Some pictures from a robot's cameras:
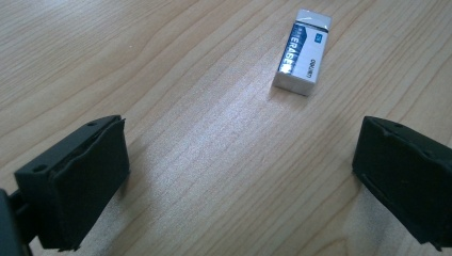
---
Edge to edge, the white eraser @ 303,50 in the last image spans 17 mm.
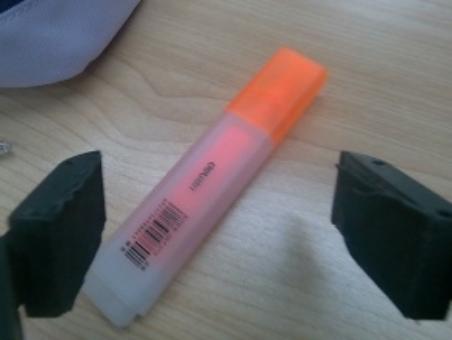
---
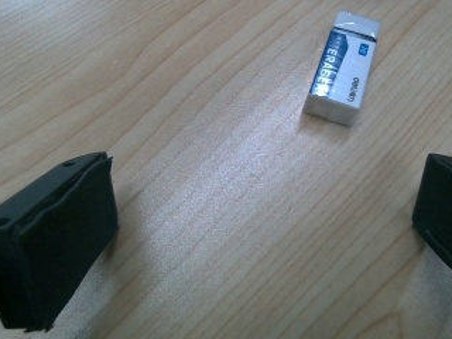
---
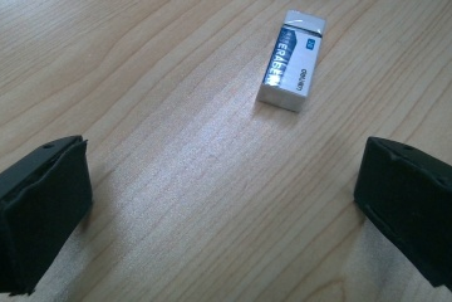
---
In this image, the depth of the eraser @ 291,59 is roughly 106 mm.
